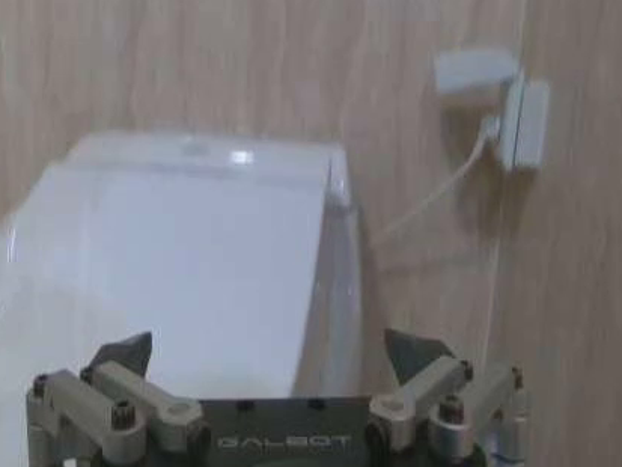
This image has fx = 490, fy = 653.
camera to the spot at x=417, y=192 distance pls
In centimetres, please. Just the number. 79.4
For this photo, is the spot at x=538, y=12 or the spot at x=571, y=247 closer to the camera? spot at x=571, y=247
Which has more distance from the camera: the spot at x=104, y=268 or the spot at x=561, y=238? spot at x=561, y=238
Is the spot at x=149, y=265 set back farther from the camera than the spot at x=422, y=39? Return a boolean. False
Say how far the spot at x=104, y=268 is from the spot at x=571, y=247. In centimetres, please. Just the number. 50.9
